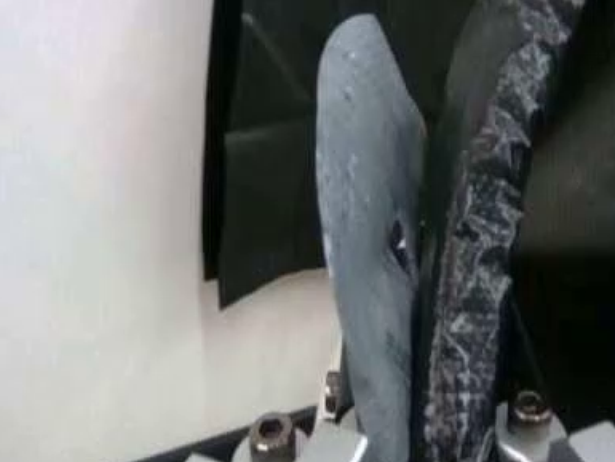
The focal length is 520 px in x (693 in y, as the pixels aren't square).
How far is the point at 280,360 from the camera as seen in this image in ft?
1.83

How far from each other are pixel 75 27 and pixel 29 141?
6.3 centimetres

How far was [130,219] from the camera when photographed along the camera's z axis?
417 mm

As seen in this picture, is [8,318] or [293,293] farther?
[293,293]

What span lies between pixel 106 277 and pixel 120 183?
0.210ft

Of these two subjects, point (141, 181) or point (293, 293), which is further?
point (293, 293)

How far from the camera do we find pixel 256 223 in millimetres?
426

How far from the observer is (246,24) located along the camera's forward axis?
358 mm

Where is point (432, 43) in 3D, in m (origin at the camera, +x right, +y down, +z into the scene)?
(0.107, -0.118, 0.437)

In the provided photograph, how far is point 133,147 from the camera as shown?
39.3 cm

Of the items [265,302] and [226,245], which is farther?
[265,302]

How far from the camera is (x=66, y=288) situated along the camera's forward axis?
1.360 ft

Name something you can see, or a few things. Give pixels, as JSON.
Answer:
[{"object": "bag", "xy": [484, 215]}]

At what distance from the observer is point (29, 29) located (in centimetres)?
33.5

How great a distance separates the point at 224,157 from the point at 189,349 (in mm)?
167

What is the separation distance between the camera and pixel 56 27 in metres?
0.34

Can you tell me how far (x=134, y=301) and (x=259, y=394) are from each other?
0.565 feet

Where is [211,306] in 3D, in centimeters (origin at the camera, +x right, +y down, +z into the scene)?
(-8.6, 5.3, 49.0)
